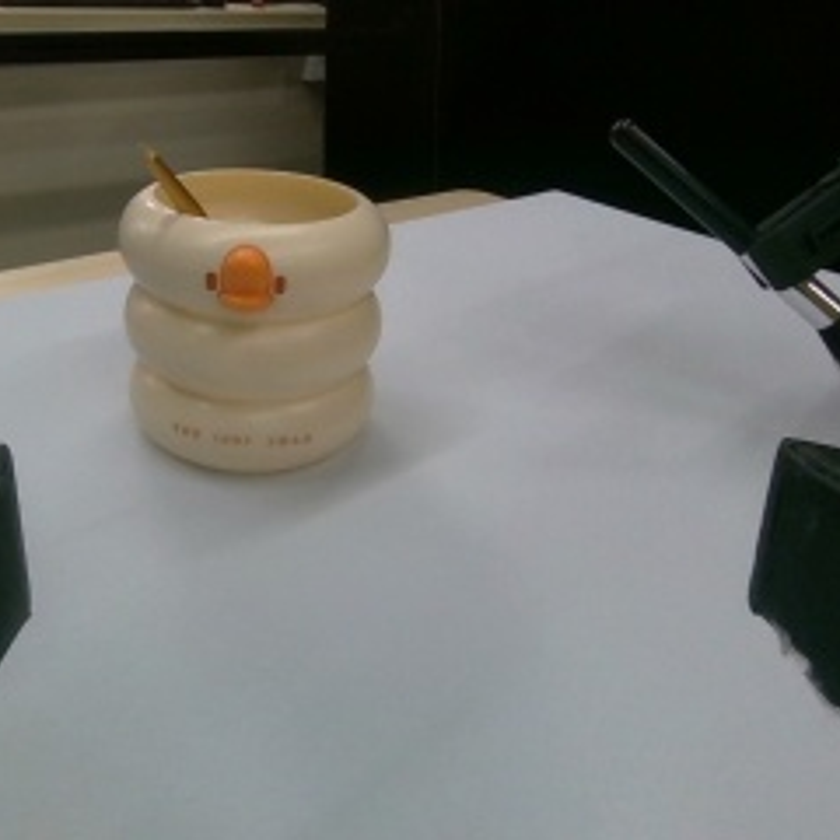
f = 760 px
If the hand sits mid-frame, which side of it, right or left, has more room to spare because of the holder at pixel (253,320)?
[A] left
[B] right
B
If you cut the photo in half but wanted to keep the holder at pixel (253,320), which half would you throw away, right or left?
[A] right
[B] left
A
